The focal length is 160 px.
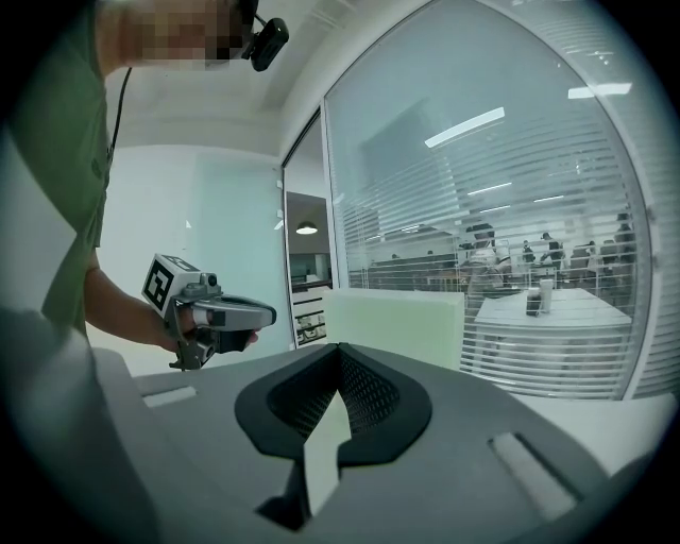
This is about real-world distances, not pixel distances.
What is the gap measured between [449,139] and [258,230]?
1.383 meters

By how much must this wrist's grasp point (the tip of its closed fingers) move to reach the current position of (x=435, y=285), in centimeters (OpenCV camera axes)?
(28.3, 0.0, 32.4)

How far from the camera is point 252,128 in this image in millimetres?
1168

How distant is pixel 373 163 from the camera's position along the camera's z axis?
55.1 cm

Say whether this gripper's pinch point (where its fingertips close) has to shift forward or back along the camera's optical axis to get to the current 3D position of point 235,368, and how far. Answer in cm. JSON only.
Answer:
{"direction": "back", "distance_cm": 3.7}

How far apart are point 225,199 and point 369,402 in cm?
159.9

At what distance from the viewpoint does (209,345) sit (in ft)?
0.591

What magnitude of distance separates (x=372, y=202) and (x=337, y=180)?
25.7 cm

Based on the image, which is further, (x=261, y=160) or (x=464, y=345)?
(x=261, y=160)

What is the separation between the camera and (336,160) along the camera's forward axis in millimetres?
709

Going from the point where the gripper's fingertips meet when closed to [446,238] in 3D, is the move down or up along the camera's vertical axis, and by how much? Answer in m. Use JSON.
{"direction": "up", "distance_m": 0.132}

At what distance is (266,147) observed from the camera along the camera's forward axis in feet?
4.165

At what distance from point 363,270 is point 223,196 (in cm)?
134.6

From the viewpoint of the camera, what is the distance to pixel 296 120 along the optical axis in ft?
3.348

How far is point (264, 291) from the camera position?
4.208ft

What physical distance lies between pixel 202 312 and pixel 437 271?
20.69 inches

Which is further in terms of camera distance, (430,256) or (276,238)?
(276,238)

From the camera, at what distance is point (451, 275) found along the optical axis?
39.2 centimetres

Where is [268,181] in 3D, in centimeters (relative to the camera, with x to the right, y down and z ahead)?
(-67.5, -79.7, 130.5)

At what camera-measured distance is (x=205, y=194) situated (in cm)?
104.7

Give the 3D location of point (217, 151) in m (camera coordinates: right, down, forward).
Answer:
(-1.151, -1.077, 1.068)

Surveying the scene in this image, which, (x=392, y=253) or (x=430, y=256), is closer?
(x=430, y=256)

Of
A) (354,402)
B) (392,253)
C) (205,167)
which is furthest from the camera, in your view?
(205,167)

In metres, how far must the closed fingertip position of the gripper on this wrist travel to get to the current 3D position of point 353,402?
0.044

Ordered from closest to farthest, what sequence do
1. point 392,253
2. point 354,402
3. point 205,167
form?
point 354,402 < point 392,253 < point 205,167

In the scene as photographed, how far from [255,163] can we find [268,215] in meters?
0.545

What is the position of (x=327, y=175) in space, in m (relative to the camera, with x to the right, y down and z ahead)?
(-0.067, -0.458, 0.737)
